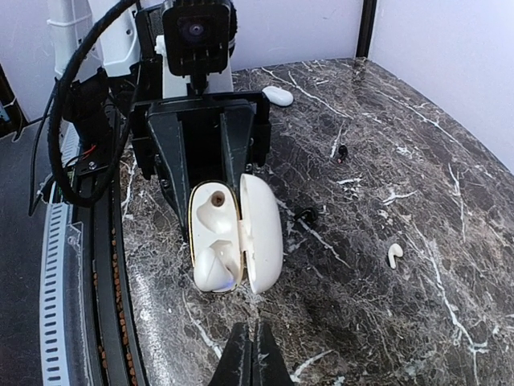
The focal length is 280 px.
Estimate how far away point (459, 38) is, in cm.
43.1
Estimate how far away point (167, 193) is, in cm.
18.5
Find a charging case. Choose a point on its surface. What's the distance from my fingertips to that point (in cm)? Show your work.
Where the fingertips would meet: pixel (250, 333), depth ≈ 9.4 cm
Charging case: pixel (227, 235), depth ≈ 12.3 cm
Ahead = object depth - fingertip depth = 12.3 - 9.4 = 2.9 cm
Right of the fingertips ≈ -1.0 cm
Down from the fingertips ≈ -3.3 cm
Distance = √(ahead² + right² + down²) = √(2.9² + (-1.0)² + (-3.3)²) = 4.5 cm
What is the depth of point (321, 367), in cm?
22.0
